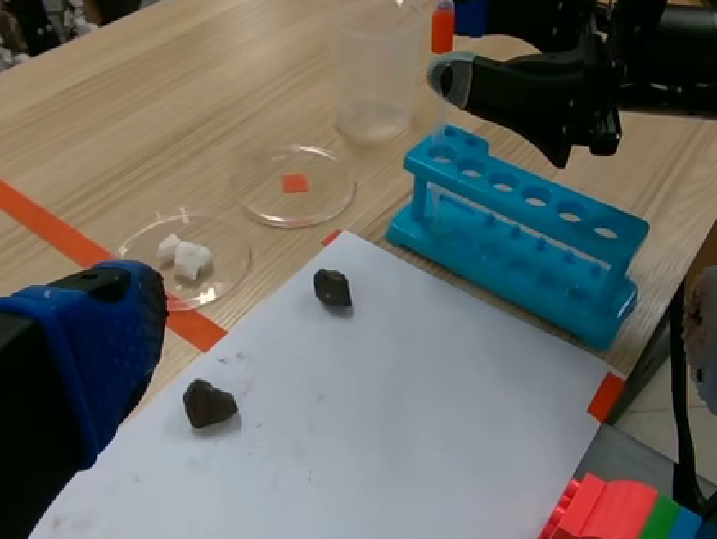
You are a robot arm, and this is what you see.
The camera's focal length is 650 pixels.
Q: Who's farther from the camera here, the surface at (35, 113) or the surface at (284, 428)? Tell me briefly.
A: The surface at (35, 113) is more distant.
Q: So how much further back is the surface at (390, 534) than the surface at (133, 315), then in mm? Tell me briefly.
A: The surface at (390, 534) sits 202 millimetres further back.
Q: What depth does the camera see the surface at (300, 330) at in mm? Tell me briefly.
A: Maybe 397 millimetres.
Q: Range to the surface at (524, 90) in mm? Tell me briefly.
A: Looks like 306 millimetres.
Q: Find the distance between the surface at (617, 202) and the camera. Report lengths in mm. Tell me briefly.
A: About 492 millimetres.
